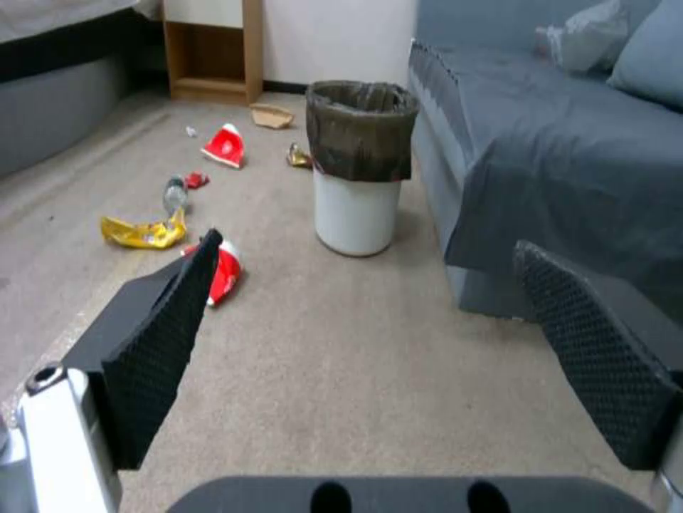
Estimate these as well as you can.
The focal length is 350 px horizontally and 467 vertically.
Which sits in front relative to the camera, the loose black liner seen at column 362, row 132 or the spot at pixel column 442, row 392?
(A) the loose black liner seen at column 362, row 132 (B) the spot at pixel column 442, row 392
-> (B) the spot at pixel column 442, row 392
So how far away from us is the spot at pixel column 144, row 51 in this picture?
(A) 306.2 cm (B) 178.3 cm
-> (B) 178.3 cm
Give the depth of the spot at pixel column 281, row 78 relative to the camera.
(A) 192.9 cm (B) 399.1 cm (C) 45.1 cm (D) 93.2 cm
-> (A) 192.9 cm
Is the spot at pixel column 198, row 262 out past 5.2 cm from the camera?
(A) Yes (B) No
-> (A) Yes
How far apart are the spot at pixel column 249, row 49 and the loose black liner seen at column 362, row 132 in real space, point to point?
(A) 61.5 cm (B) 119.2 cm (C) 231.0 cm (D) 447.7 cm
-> (B) 119.2 cm
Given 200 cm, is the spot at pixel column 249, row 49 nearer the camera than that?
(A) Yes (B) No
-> (A) Yes
